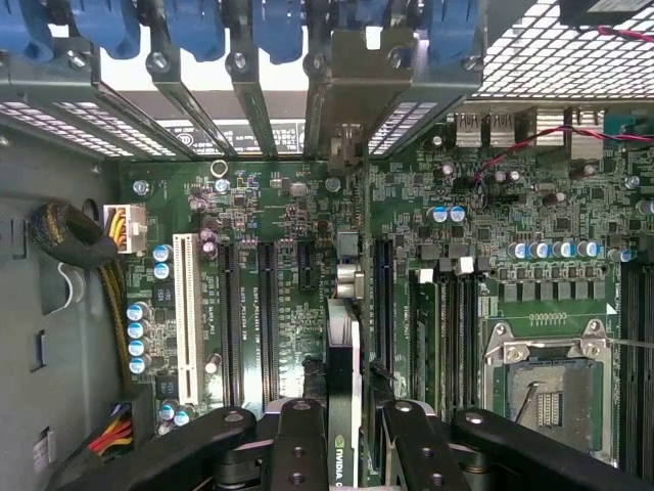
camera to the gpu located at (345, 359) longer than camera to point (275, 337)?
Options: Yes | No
No

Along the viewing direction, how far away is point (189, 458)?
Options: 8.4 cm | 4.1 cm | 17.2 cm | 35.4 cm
8.4 cm

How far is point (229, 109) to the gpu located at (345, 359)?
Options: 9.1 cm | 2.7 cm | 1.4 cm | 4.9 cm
9.1 cm

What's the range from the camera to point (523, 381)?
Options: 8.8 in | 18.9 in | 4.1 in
8.8 in

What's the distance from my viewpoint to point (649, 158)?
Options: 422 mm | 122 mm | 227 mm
227 mm

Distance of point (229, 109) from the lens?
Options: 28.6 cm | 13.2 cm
13.2 cm

